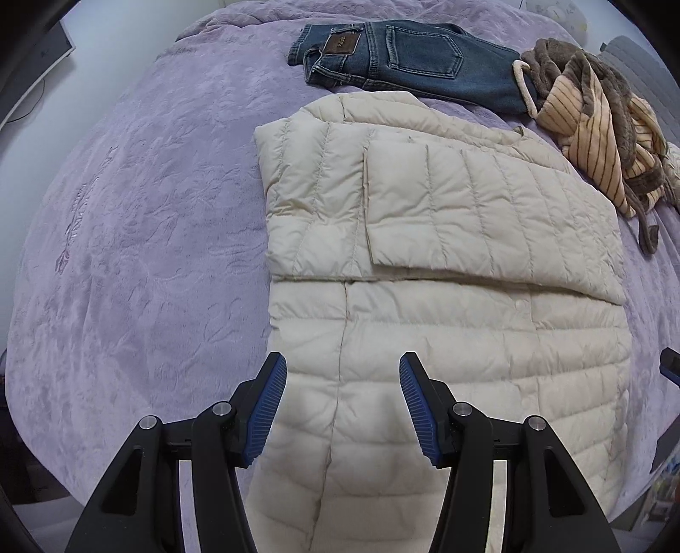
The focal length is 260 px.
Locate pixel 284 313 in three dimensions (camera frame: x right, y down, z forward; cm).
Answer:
(-4.1, 1.7, 18.4)

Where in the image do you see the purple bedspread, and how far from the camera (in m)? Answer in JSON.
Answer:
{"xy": [149, 238], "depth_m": 0.223}

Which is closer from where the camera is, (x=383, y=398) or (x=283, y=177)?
(x=383, y=398)

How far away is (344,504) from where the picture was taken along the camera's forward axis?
132 mm

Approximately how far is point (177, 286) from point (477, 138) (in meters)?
0.36

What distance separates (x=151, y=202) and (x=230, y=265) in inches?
5.83

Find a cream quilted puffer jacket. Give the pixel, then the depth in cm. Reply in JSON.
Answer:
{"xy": [446, 264], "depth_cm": 17.7}

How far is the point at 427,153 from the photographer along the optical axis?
0.20 metres

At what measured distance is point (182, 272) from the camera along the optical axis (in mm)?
213

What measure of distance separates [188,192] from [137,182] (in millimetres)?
108

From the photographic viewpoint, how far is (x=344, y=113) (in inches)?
9.10

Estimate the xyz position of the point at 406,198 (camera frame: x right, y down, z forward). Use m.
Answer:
(0.049, -0.070, 0.188)

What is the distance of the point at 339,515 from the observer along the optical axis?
129mm

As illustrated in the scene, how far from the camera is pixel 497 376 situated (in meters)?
0.16

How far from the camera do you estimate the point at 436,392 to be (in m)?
0.08

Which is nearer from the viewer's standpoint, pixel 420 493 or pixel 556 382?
pixel 420 493

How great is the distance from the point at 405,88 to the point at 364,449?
42.2 centimetres

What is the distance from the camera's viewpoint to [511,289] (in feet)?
0.62

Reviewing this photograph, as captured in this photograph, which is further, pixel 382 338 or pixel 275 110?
pixel 275 110
